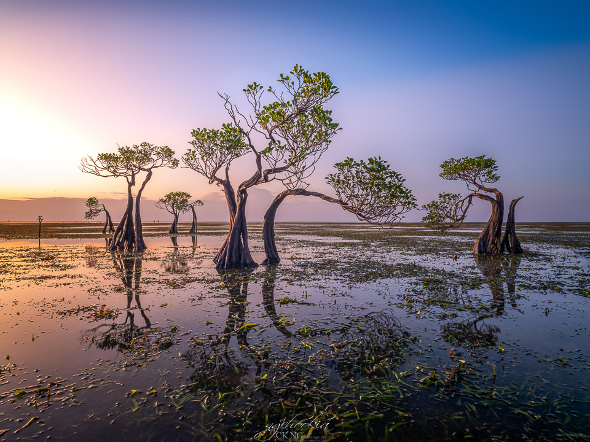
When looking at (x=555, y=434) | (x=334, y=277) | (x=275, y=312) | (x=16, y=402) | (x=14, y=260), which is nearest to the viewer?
(x=555, y=434)

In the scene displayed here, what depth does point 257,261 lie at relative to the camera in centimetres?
2447

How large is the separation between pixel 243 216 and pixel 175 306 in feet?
35.6

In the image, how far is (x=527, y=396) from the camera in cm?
553

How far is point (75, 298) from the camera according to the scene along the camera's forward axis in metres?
12.7

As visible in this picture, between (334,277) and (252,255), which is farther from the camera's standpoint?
(252,255)

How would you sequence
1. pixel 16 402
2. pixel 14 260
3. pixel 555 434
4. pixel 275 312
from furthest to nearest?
pixel 14 260, pixel 275 312, pixel 16 402, pixel 555 434

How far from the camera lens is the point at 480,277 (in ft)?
55.6

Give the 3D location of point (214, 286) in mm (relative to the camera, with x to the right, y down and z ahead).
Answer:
(-4498, 3643, 15156)

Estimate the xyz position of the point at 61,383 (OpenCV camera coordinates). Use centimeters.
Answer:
(-515, 359, 600)

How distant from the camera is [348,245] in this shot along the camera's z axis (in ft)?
124

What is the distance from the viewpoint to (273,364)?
685 cm

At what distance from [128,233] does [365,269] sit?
27355 mm

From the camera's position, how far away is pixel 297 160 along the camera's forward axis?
64.4 feet

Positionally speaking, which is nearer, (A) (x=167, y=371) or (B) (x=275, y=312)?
(A) (x=167, y=371)

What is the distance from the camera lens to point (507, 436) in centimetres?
452

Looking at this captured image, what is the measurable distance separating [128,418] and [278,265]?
55.9 feet

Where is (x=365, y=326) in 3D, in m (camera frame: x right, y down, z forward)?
(2.41, 3.63, 9.34)

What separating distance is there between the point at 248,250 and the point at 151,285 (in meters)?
7.69

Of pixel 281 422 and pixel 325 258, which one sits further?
pixel 325 258

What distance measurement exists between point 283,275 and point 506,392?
13380 mm

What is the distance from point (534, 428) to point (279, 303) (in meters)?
8.78

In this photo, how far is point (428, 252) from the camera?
30.5 metres
